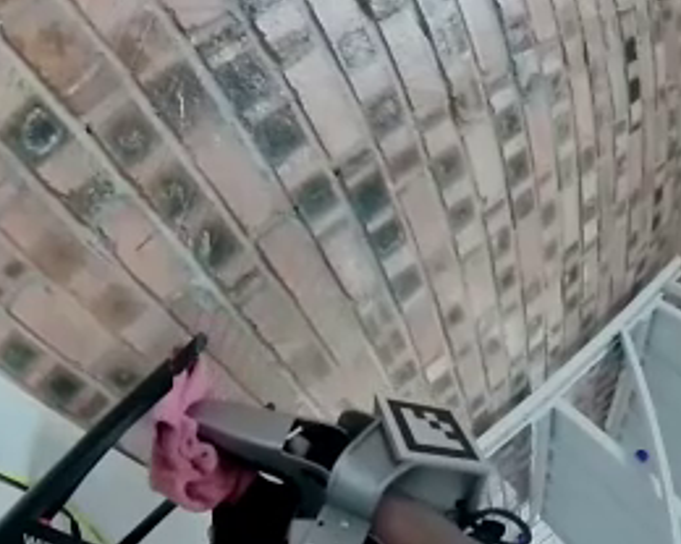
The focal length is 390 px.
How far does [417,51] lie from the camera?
480 mm

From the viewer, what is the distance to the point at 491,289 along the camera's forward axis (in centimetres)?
69.6

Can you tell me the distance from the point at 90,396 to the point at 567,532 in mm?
1597

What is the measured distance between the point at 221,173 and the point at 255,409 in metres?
0.274

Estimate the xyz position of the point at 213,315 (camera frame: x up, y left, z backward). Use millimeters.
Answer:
(-47, 151, -458)

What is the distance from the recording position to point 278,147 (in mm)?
439

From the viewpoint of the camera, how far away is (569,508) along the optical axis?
1055mm

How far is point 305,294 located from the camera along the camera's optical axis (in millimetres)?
515

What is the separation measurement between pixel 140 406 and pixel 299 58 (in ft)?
1.267

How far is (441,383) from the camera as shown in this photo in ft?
2.393

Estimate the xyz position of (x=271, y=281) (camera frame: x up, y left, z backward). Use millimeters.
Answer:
(-9, 84, -484)

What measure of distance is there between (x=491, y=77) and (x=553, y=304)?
0.502 m

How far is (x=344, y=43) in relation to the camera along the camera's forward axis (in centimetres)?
43.5

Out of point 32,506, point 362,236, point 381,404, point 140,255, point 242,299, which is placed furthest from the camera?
point 362,236

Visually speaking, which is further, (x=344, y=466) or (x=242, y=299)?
(x=242, y=299)

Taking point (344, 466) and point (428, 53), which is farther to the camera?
point (428, 53)

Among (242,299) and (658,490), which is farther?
(658,490)

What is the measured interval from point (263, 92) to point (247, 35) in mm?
59

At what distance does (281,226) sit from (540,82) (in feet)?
1.501

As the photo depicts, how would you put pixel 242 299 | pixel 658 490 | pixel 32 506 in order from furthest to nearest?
pixel 658 490 > pixel 242 299 > pixel 32 506

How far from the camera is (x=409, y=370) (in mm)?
670

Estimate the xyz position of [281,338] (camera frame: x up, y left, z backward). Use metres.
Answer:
(-0.087, 0.078, -0.518)

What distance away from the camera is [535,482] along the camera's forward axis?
3.862ft
